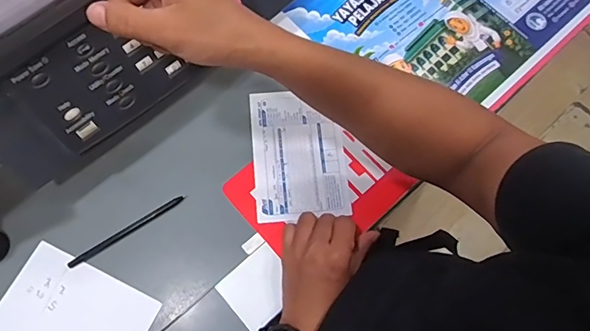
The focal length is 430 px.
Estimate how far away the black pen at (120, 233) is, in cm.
47.7
